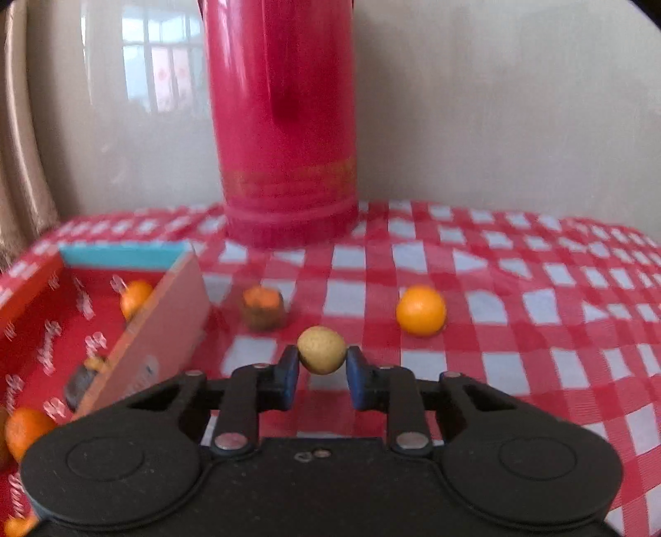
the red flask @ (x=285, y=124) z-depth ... 0.227 m
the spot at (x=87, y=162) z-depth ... 0.422 m
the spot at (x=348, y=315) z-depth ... 0.221 m
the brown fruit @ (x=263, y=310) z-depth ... 0.199 m
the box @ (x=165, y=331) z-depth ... 0.161 m
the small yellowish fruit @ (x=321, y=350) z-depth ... 0.126 m
